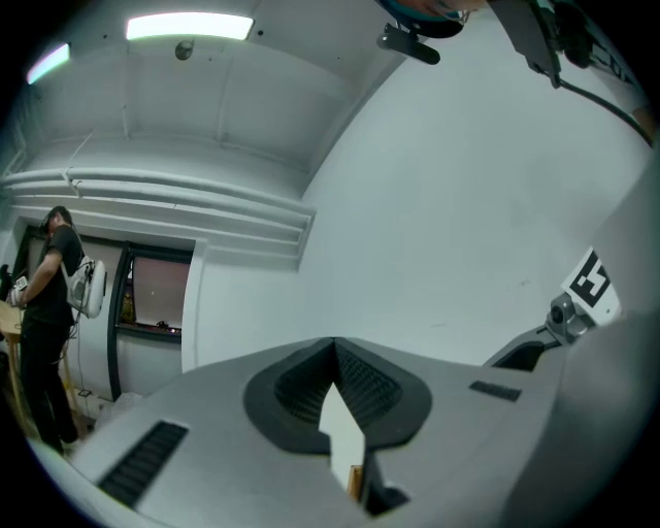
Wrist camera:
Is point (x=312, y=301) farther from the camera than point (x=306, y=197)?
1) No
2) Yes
1
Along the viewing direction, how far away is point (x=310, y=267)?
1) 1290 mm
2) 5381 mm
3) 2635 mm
1
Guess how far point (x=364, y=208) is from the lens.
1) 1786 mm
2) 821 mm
2
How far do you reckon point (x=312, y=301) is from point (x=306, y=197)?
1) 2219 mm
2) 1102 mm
2
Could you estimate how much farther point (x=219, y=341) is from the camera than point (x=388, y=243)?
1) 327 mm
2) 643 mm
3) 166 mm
1
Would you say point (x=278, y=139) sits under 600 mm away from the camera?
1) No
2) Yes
1
